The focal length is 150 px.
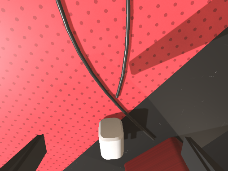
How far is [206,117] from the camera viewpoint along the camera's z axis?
0.211m

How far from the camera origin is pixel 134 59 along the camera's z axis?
0.506 feet

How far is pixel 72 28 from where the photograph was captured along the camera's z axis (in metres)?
0.134

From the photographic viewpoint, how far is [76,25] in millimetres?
133

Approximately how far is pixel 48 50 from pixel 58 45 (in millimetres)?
11

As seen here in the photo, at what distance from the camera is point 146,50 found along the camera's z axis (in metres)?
0.149

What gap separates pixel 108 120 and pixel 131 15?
12.3cm

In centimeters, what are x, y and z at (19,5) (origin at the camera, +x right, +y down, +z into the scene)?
(-7.6, -6.4, 12.2)

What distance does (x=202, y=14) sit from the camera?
5.29 inches

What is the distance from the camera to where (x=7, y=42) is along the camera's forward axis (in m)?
0.137

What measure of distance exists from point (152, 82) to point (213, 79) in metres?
0.074

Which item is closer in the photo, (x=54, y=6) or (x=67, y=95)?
(x=54, y=6)

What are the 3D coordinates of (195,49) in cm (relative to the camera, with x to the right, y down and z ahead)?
(8.4, -3.7, 15.2)

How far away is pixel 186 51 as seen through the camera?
0.153m

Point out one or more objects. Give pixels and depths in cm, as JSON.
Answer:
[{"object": "charger", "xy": [111, 138], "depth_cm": 16.7}]

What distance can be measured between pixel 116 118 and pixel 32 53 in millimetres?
119
